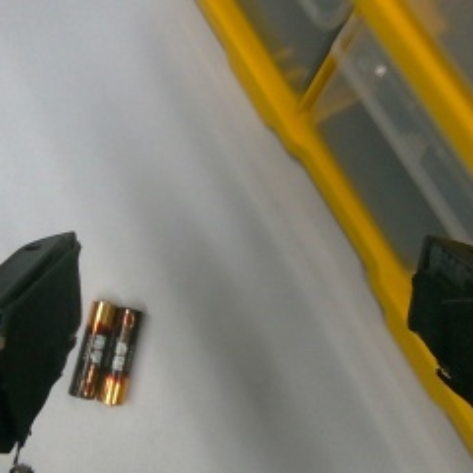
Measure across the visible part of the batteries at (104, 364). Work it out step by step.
Real size ≈ 4.7 cm
Edges: (96, 398), (120, 306)
Apparent size = √((120 - 96)² + (398 - 306)²) = 95 px
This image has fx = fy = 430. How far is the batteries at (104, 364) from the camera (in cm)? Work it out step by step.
Distance = focal length · real size / apparent size = 430 · 4.7 / 95 = 21.3 cm
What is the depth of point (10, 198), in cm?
24.8
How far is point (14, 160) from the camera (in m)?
0.254
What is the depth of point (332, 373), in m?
0.242
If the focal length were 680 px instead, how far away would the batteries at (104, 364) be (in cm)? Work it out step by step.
Distance = focal length · real size / apparent size = 680 · 4.7 / 95 = 33.6 cm
